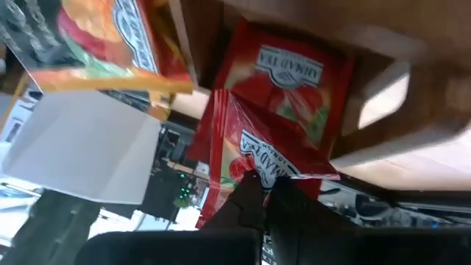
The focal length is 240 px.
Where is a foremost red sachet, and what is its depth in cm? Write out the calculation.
Pixel: (262, 143)
Opposite edges: (210, 158), (337, 174)
Span in pixels = √((337 − 210)² + (174 − 158)²) = 128 px
Actual span ≈ 5.5 cm
Depth = focal length × actual span ÷ span in pixels = 240 × 5.5 ÷ 128 = 10.3 cm
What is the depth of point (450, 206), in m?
0.344
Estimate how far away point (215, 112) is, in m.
0.108
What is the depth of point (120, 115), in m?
0.252
